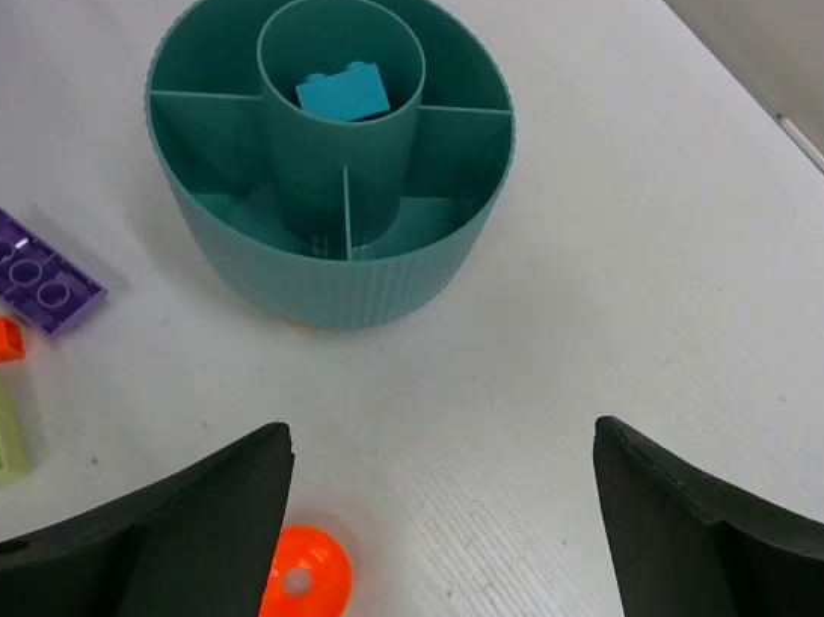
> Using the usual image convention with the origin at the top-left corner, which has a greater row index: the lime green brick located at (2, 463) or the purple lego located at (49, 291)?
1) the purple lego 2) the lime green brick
2
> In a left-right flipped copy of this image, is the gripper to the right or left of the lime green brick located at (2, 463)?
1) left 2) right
1
